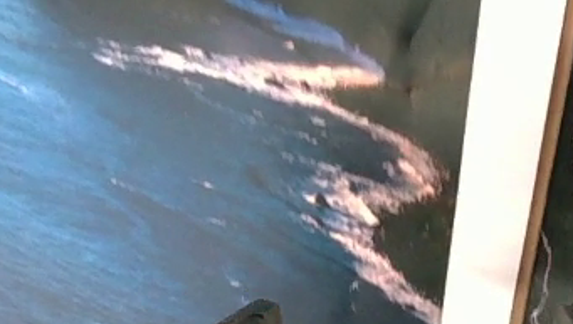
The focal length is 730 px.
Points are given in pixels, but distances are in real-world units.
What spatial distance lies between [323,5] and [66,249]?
0.138m

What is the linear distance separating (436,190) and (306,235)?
0.042 meters

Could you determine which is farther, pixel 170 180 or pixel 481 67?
pixel 170 180

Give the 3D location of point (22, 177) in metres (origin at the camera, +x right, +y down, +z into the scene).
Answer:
(-0.079, 0.006, 0.249)

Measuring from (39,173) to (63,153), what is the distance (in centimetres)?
1.6

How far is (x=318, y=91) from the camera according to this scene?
16.7 centimetres

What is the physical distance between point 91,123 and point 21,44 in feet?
0.091

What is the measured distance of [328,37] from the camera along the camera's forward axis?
16.0 cm

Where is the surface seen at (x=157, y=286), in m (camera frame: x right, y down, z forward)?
(-0.038, 0.038, 0.234)

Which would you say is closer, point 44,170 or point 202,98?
point 202,98

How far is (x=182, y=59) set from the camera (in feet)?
0.614

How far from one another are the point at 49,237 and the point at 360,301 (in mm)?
117

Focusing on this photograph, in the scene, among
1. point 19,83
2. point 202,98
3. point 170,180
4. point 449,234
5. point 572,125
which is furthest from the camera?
point 19,83

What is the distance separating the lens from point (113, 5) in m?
0.193

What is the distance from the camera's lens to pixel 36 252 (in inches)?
10.42

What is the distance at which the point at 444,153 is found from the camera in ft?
0.506

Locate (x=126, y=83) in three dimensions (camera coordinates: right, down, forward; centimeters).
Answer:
(-3.9, -2.0, 20.2)

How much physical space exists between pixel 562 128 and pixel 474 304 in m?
0.050

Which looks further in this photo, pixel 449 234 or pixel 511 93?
pixel 449 234

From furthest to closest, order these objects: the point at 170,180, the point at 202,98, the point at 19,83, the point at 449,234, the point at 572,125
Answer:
the point at 19,83 → the point at 170,180 → the point at 202,98 → the point at 449,234 → the point at 572,125

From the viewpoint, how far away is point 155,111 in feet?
0.658

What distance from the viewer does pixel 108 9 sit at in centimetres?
19.5

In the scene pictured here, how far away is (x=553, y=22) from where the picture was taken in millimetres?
128
